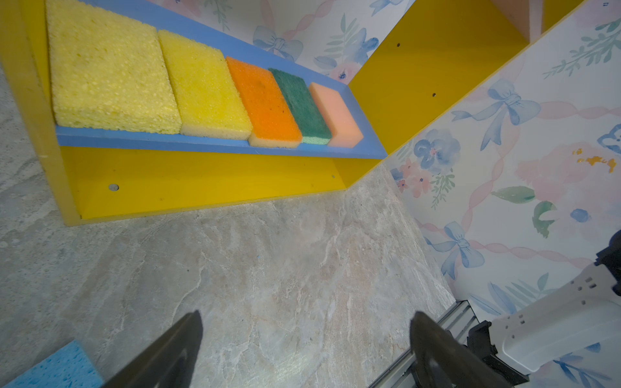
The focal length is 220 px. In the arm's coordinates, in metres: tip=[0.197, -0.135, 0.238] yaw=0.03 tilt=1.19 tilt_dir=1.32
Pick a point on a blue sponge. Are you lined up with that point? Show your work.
Blue sponge: at (68, 369)
Going straight down, the gripper lands at: (189, 355)
Gap right in the image ≈ -0.097 m
Gap up in the image ≈ -0.011 m
Image right, in the arm's axes = (cos(yaw), sin(yaw)) = (cos(0.03), sin(0.03)) = (1.000, 0.030)
Image up, in the arm's axes = (-sin(yaw), cos(yaw)) = (-0.030, 1.000)
Move = gap right × image right + gap up × image up = -0.097 × (1.000, 0.030) + (-0.011) × (-0.030, 1.000) = (-0.097, -0.014) m
Target = tip + move = (0.197, -0.135) + (-0.097, -0.014) = (0.100, -0.149) m
Length of the move = √((-0.097)² + (-0.014)²) = 0.098 m
Lined up (within 0.02 m)? 0.098 ≥ 0.02, so no
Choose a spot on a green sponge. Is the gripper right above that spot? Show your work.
Green sponge: at (311, 123)
Going straight down, the gripper lands at: (189, 355)
Gap right in the image ≈ 0.059 m
Gap up in the image ≈ 0.252 m
Image right, in the arm's axes = (cos(yaw), sin(yaw)) = (cos(0.03), sin(0.03)) = (1.000, 0.030)
Image up, in the arm's axes = (-sin(yaw), cos(yaw)) = (-0.030, 1.000)
Move = gap right × image right + gap up × image up = 0.059 × (1.000, 0.030) + 0.252 × (-0.030, 1.000) = (0.051, 0.254) m
Target = tip + move = (0.197, -0.135) + (0.051, 0.254) = (0.248, 0.119) m
Length of the move = √(0.051² + 0.254²) = 0.259 m
Lined up (within 0.02 m)? 0.259 ≥ 0.02, so no
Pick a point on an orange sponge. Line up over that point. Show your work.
Orange sponge: at (275, 127)
Going straight down, the gripper lands at: (189, 355)
Gap right in the image ≈ 0.004 m
Gap up in the image ≈ 0.205 m
Image right, in the arm's axes = (cos(yaw), sin(yaw)) = (cos(0.03), sin(0.03)) = (1.000, 0.030)
Image up, in the arm's axes = (-sin(yaw), cos(yaw)) = (-0.030, 1.000)
Move = gap right × image right + gap up × image up = 0.004 × (1.000, 0.030) + 0.205 × (-0.030, 1.000) = (-0.002, 0.205) m
Target = tip + move = (0.197, -0.135) + (-0.002, 0.205) = (0.195, 0.070) m
Length of the move = √((-0.002)² + 0.205²) = 0.205 m
Lined up before the move (within 0.02 m)? 0.205 ≥ 0.02, so no
